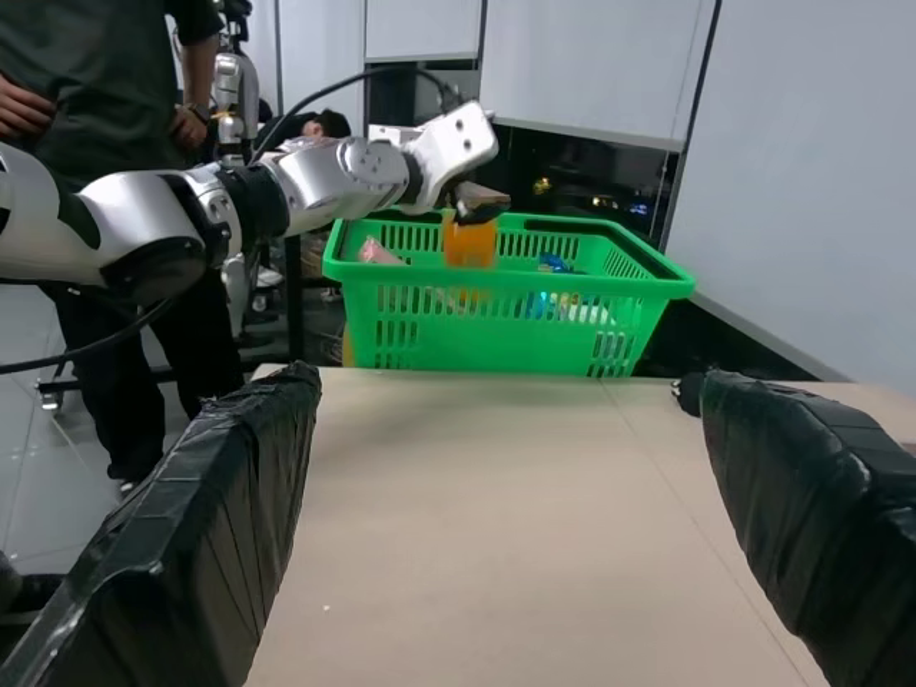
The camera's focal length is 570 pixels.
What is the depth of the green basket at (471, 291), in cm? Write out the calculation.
True size ~ 35.5 cm
Opposite edges: (343, 286), (670, 300)
Size in pixels = sqrt((670 - 343)**2 + (300 - 286)**2) = 327 px
Distance = focal length * true size / size in pixels = 570 * 35.5 / 327 = 61.9 cm
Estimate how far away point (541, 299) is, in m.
0.61
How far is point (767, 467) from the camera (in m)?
0.08
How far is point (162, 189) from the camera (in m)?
0.34
